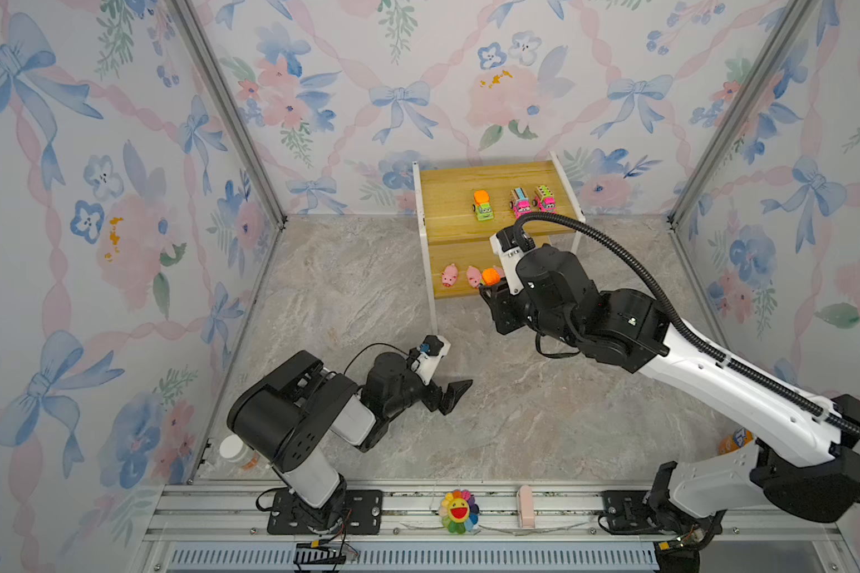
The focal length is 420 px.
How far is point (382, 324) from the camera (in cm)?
100.9
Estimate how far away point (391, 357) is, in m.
0.746
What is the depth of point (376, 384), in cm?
70.5
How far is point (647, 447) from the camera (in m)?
0.830
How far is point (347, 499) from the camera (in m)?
0.769
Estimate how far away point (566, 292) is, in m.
0.466
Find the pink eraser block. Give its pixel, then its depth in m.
(527, 515), 0.727 m
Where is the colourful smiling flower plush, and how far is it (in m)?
(459, 509), 0.759 m
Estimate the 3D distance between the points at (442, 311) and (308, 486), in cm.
51.3
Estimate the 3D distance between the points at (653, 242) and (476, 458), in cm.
76.1
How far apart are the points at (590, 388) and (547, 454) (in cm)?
17.7
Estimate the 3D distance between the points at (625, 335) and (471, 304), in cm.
62.0
